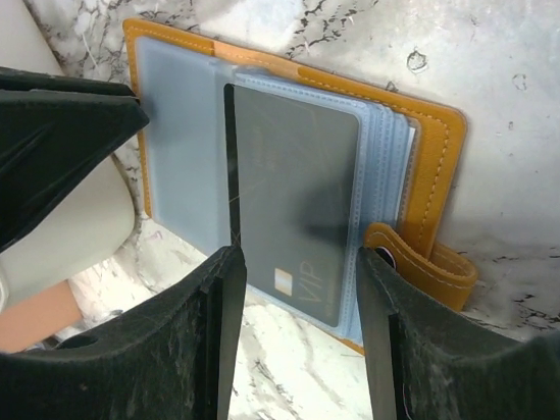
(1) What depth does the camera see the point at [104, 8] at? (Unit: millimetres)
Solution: 223
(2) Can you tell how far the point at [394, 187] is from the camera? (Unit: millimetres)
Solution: 135
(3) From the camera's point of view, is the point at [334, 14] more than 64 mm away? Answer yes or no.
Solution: yes
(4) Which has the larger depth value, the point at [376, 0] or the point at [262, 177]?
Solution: point at [262, 177]
